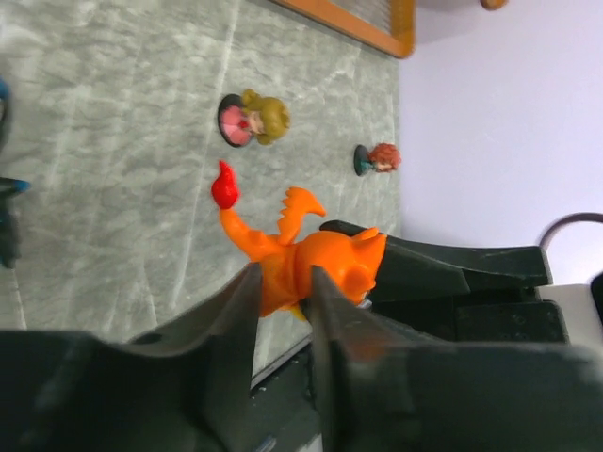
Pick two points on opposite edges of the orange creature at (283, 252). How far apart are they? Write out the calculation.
True span ≈ 7.1 cm
Edge pixels: (226, 233), (374, 283)
Span in the image = √((374 − 226)² + (283 − 233)²) = 156 px
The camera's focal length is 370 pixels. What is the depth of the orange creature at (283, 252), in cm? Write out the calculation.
Depth = focal length × true span / span in the image = 370 × 7.1 / 156 = 16.8 cm
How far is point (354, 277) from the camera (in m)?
0.159
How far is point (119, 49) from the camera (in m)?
0.242
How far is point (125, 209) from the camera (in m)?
0.253
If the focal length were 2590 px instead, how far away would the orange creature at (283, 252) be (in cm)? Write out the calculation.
Depth = focal length × true span / span in the image = 2590 × 7.1 / 156 = 117.9 cm
